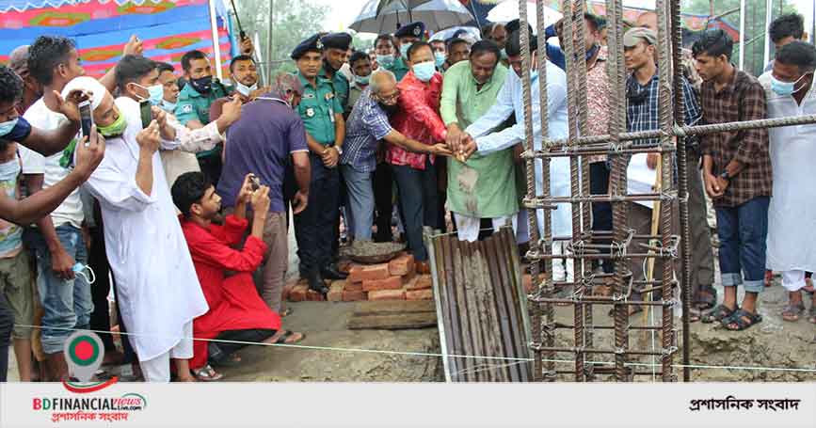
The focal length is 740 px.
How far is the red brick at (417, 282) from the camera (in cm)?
498.8
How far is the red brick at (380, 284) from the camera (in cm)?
494.5
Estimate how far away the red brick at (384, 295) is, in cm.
488.7
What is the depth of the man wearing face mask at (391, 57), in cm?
594.9
